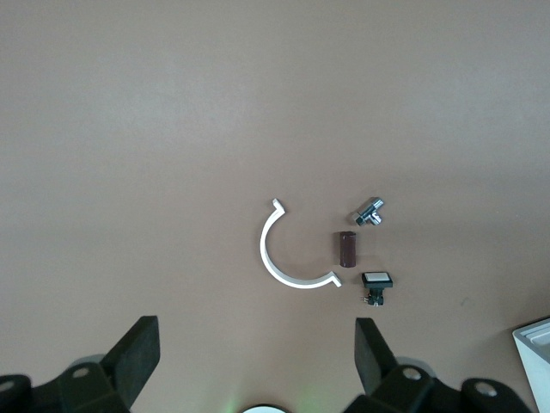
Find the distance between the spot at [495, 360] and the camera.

659mm

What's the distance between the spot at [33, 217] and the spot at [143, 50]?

381mm

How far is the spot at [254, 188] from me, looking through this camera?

604mm

